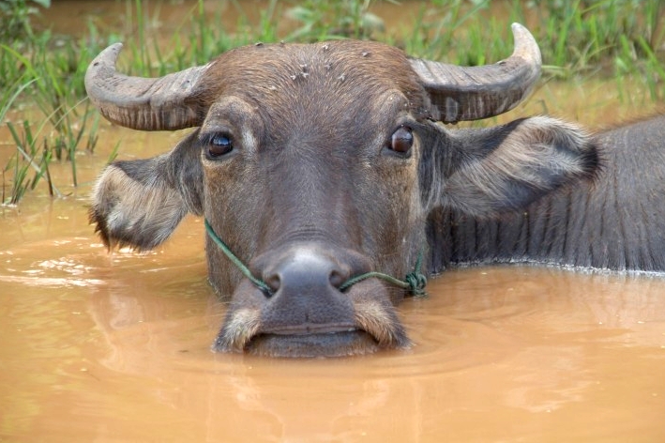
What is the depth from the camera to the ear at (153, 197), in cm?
447.0
